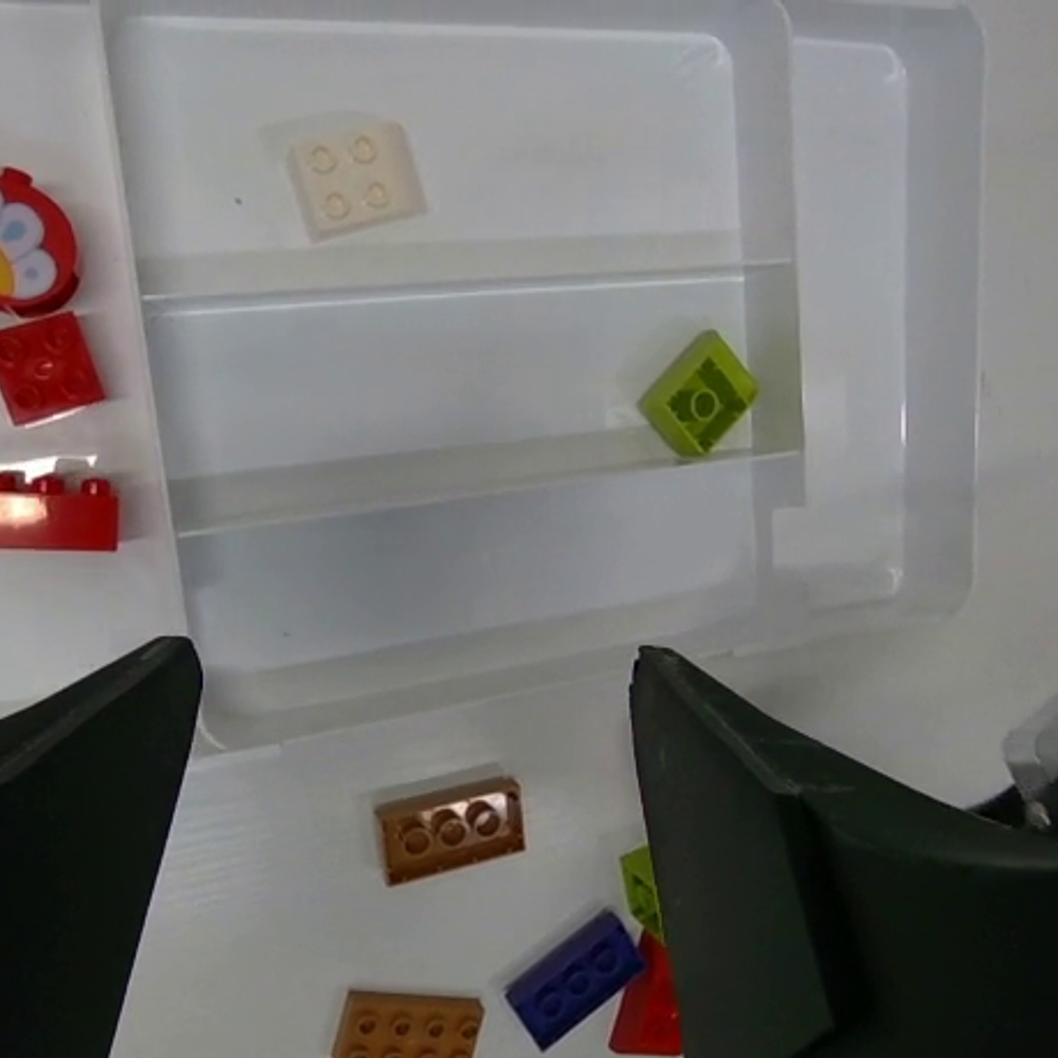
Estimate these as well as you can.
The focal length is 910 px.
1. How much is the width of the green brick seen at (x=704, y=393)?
4.6 centimeters
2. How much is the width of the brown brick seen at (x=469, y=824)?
3.4 centimeters
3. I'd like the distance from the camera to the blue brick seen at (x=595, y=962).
41.9 centimeters
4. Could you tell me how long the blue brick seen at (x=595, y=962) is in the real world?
6.2 centimeters
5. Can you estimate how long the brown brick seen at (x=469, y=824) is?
6.2 centimeters
